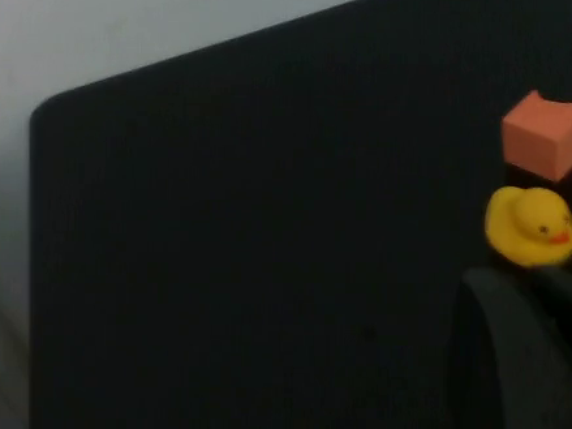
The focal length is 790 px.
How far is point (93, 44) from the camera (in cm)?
78.2
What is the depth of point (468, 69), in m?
0.663
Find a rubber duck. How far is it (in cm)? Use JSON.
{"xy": [530, 226], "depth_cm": 47.3}
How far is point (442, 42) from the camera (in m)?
0.703
